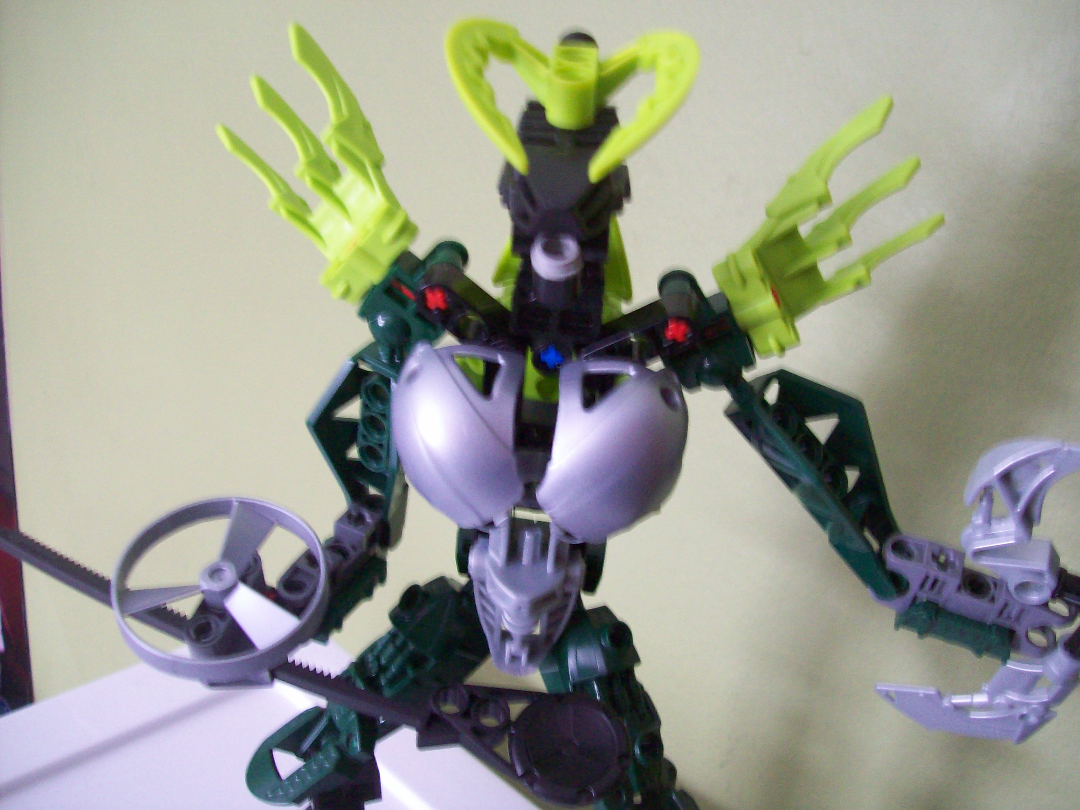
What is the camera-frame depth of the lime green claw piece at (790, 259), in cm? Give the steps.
Edges: (732, 310), (918, 158)
Real span parallel to the image plane ≈ 4.5 cm
Apparent span = √((918 − 732)² + (310 − 158)²) = 240 px
Focal length ≈ 1120 px
Depth = focal length × real span / apparent span = 1120 × 4.5 / 240 = 21.0 cm
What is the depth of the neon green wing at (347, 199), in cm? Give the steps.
Edges: (252, 78), (388, 269)
Real span parallel to the image plane ≈ 5.1 cm
Apparent span = √((388 − 252)² + (269 − 78)²) = 234 px
Depth = focal length × real span / apparent span = 1120 × 5.1 / 234 = 24.4 cm
